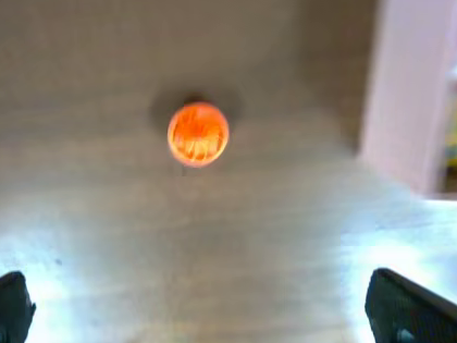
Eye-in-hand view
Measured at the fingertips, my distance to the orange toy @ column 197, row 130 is 197 millimeters.
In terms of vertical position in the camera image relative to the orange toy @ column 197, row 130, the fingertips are further down.
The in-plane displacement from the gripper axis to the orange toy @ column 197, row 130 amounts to 4 millimeters left and 28 millimeters down.
